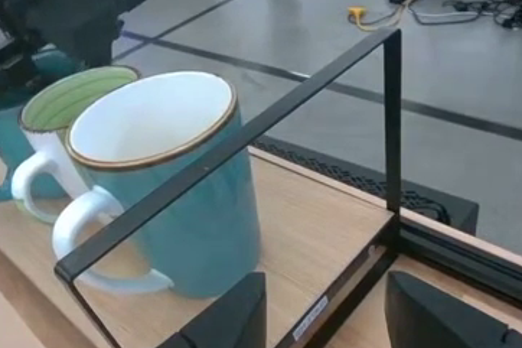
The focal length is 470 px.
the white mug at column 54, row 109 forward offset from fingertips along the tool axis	23.7 cm
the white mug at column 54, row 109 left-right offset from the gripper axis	left: 17.4 cm
